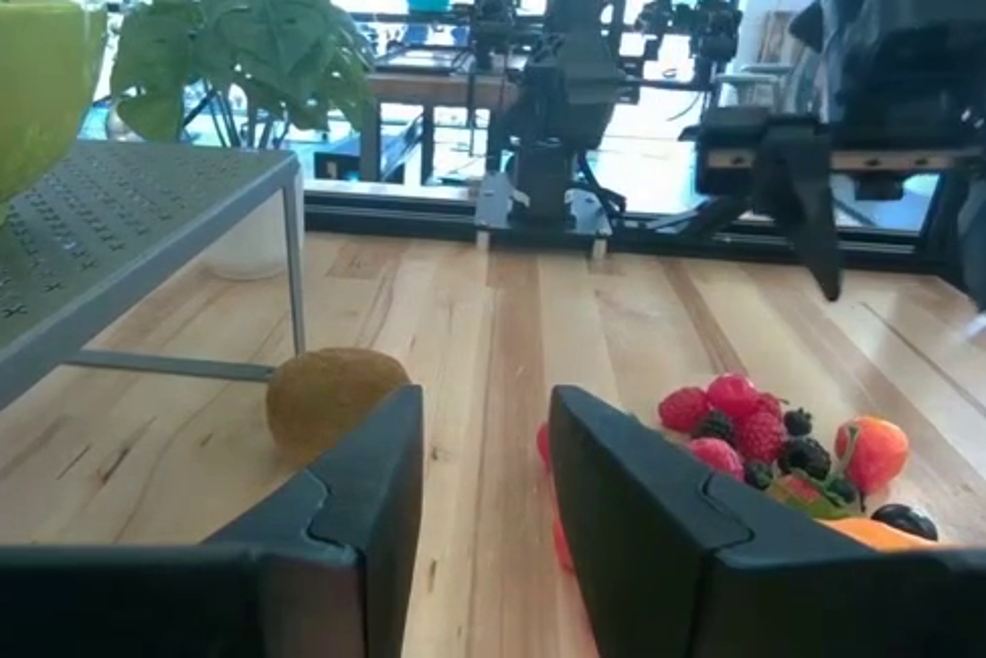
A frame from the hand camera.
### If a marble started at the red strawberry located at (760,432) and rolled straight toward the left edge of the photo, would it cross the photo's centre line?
Yes

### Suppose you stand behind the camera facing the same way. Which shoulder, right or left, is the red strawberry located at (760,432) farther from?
Left

